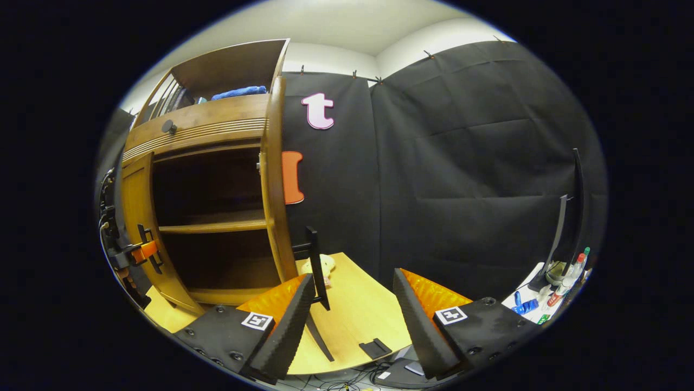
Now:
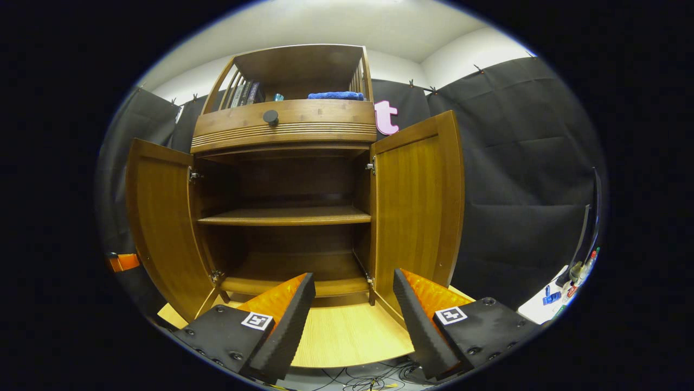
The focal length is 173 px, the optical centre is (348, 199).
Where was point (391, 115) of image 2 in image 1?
[326, 108]
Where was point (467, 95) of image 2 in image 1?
[413, 82]
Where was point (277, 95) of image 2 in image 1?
[201, 99]
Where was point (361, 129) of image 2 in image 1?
[250, 125]
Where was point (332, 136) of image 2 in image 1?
[219, 137]
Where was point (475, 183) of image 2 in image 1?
[419, 176]
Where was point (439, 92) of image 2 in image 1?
[385, 81]
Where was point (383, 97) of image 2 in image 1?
[319, 90]
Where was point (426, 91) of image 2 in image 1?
[370, 81]
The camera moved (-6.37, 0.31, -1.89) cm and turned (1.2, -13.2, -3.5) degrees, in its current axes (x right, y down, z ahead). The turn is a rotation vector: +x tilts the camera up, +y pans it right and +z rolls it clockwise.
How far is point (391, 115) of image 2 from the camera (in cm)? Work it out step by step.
Match in image 1: (326, 108)
Lens distortion: too large to triangulate
Depth ≈ 36.8 cm
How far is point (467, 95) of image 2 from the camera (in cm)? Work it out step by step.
Match in image 1: (413, 82)
Lens distortion: too large to triangulate
Depth ≈ 27.8 cm
